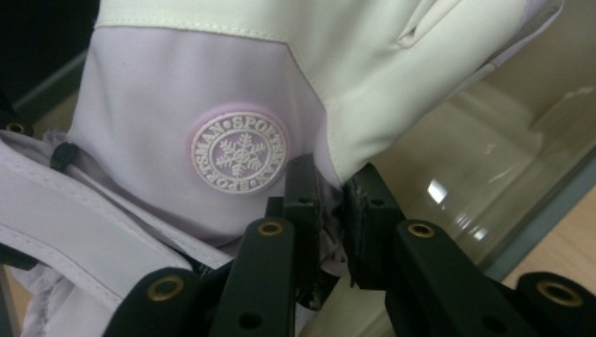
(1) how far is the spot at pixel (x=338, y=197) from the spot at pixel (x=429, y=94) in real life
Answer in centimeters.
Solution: approx. 4.1 centimeters
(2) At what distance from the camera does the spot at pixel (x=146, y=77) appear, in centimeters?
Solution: approx. 8.0 centimeters
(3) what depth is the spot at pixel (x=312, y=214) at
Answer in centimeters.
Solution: approx. 7.5 centimeters
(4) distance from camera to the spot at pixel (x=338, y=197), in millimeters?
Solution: approx. 99 millimeters
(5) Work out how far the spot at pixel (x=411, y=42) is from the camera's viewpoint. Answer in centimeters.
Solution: approx. 7.7 centimeters
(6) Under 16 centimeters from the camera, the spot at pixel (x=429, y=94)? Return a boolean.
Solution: true
